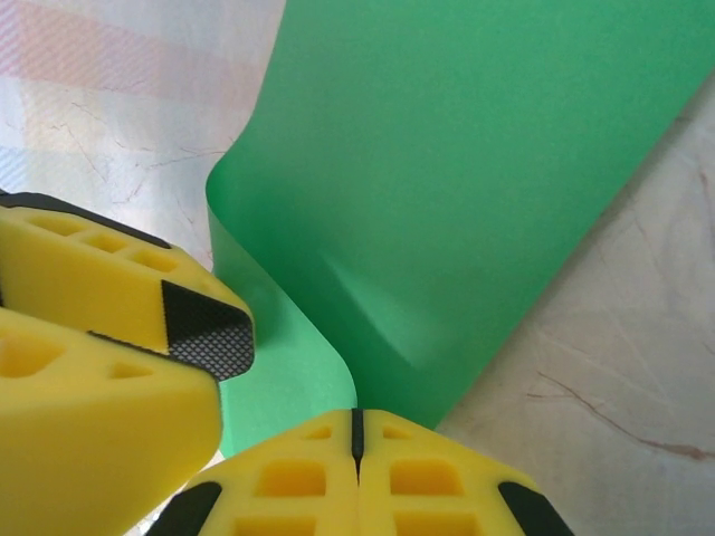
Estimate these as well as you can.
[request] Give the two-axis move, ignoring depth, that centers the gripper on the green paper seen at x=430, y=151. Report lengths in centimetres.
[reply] right by 1.4cm, up by 5.5cm
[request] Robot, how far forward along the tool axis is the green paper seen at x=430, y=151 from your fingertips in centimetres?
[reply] 2.4cm
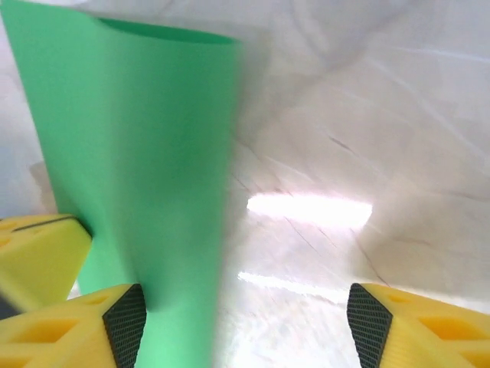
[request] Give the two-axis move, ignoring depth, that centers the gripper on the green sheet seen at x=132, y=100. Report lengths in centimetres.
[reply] left by 3.2cm, up by 5.7cm
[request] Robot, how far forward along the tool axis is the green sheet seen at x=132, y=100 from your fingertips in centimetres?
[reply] 1.6cm
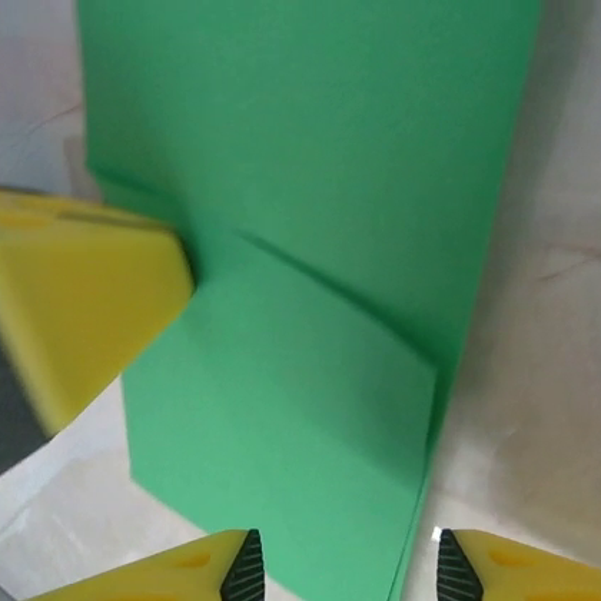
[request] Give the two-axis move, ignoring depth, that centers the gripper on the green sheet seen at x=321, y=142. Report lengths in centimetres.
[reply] left by 0.5cm, up by 6.2cm
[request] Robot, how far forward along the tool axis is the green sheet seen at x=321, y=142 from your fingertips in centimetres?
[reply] 2.6cm
